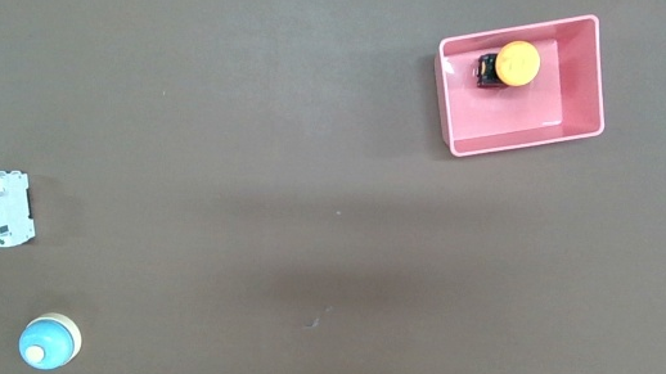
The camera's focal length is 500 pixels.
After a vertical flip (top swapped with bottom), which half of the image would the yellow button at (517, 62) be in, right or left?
Right
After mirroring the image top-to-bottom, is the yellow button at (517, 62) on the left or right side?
Right
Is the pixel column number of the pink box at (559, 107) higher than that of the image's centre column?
Yes
